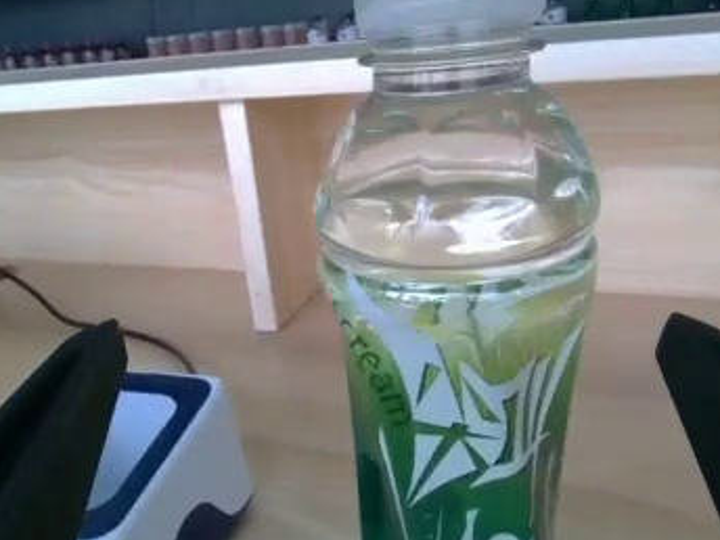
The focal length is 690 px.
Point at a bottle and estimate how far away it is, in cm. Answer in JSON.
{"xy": [459, 197], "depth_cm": 14.6}
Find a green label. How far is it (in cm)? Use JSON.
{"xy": [459, 350], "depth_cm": 15.2}
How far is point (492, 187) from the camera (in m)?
0.146
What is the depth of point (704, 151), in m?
0.435
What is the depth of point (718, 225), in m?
0.452
